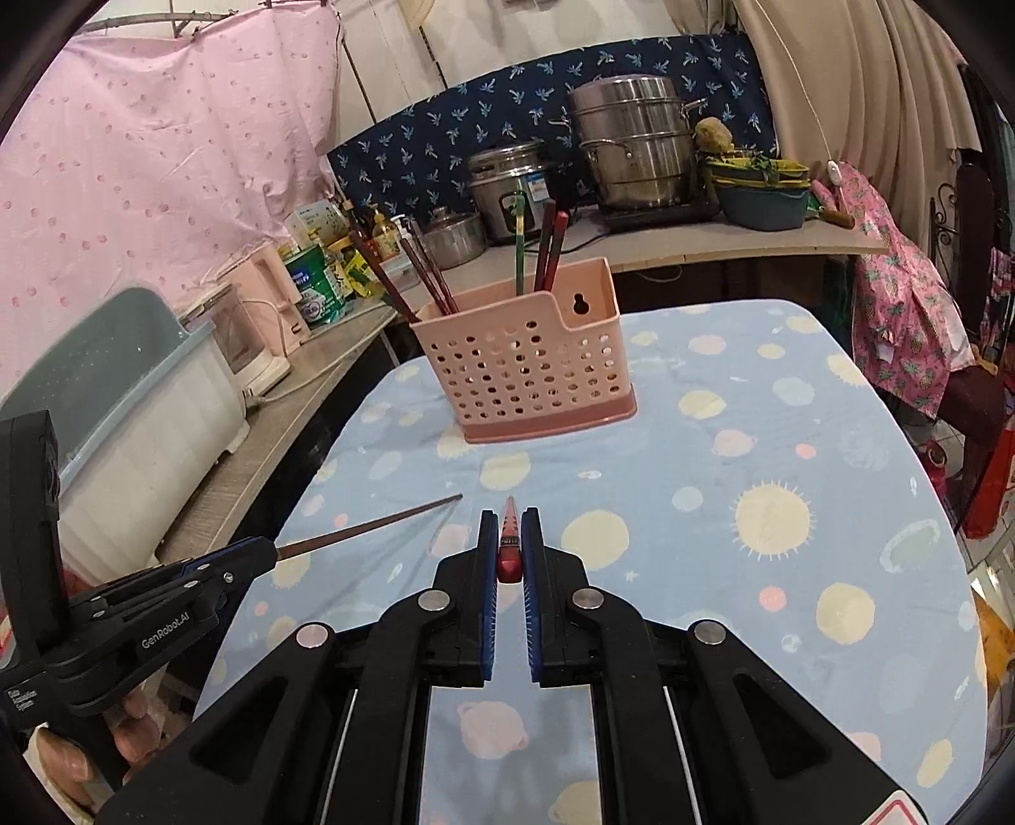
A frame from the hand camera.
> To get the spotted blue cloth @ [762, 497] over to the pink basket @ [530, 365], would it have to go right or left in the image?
Left.
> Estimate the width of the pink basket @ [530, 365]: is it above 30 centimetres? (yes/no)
No.
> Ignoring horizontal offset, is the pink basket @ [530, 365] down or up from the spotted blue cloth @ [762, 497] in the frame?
Up.
